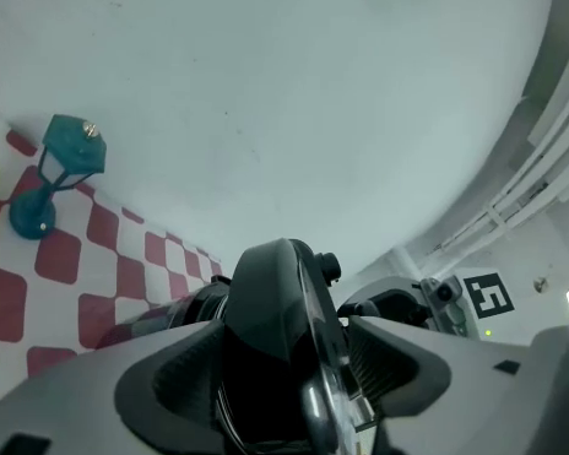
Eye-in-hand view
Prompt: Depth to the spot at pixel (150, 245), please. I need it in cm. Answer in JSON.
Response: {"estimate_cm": 36.6}

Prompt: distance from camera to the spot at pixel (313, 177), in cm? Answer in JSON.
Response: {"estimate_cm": 51.0}

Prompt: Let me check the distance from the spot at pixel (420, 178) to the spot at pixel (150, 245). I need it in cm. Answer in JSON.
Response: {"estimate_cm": 109.5}

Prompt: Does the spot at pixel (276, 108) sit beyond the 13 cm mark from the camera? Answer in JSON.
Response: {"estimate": true}

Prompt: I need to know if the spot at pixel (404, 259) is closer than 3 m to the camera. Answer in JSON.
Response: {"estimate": true}

